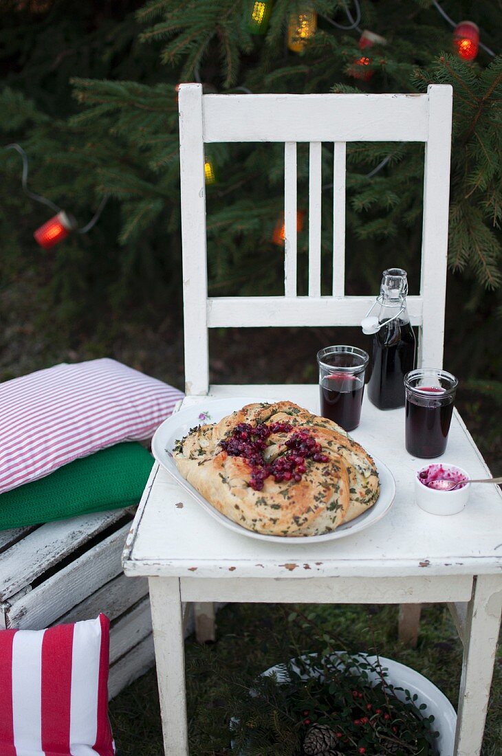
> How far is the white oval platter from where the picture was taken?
About 4.8 ft.
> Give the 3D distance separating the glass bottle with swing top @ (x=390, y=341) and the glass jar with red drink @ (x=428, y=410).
Best guess: 0.5 ft.
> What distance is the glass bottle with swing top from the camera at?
4.9 ft or so.
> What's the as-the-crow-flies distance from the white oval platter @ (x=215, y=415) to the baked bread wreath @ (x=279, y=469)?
Around 0.8 ft.
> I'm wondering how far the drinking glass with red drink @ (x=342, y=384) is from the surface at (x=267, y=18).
About 2.4 ft, straight-line.
